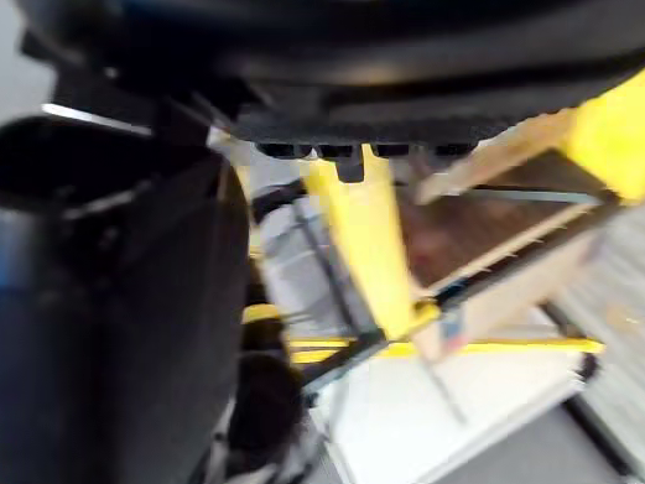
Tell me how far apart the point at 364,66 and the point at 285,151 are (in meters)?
0.053

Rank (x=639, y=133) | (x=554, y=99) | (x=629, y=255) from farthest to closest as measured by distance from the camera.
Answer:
(x=629, y=255) > (x=639, y=133) > (x=554, y=99)

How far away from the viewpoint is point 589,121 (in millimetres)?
719

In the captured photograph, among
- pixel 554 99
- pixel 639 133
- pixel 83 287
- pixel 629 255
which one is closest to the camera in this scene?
pixel 83 287

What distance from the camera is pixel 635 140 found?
2.127ft

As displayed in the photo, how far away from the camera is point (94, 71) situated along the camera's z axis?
0.051 metres

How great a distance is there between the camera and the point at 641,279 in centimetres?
108.0

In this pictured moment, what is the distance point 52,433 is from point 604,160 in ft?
2.995

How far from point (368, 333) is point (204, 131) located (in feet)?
2.124

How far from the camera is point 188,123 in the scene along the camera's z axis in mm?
58

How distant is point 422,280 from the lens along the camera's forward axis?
0.662 m

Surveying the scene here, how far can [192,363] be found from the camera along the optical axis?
5.9 centimetres

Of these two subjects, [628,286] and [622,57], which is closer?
[622,57]

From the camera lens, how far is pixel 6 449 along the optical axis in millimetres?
43

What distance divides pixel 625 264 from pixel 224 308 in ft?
4.633

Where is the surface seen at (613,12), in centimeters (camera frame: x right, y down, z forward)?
(3.7, -2.9, 4.5)

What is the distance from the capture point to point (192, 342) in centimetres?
5.8

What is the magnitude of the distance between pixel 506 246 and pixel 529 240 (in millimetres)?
47

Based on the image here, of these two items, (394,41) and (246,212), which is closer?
(394,41)

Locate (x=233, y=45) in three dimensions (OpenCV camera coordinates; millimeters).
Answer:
(-11, -25, 48)

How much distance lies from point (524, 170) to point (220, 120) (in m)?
0.811

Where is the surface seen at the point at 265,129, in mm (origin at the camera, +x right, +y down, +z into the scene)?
(-11, -21, 70)

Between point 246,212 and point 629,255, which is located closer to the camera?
point 246,212
